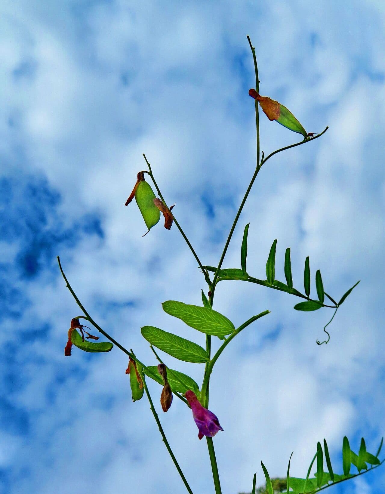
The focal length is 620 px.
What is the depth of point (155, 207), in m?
0.199
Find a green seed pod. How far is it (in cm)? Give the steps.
Position in the image: (145, 201)
Opposite edges: (137, 173), (152, 226)
Apparent size = sqrt((152 - 137)**2 + (226 - 173)**2) = 55 px
Physical size ~ 1.8 cm
Distance = focal length * physical size / apparent size = 620 * 1.8 / 55 = 20.3 cm
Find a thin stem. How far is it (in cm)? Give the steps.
Position in the image: (251, 182)
Opposite edges: (211, 304), (249, 37)
Apparent size = sqrt((249 - 211)**2 + (304 - 37)**2) = 270 px
Physical size ~ 8.6 cm
Distance = focal length * physical size / apparent size = 620 * 8.6 / 270 = 19.7 cm
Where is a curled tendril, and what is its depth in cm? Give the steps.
Position in the image: (325, 331)
Opposite edges: (321, 344), (337, 307)
Apparent size = sqrt((337 - 321)**2 + (344 - 307)**2) = 40 px
Physical size ~ 1.3 cm
Distance = focal length * physical size / apparent size = 620 * 1.3 / 40 = 20.1 cm
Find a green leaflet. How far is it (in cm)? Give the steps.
Position in the image: (200, 318)
Opposite edges: (162, 304), (233, 330)
Apparent size = sqrt((233 - 162)**2 + (330 - 304)**2) = 76 px
Physical size ~ 2.2 cm
Distance = focal length * physical size / apparent size = 620 * 2.2 / 76 = 17.9 cm
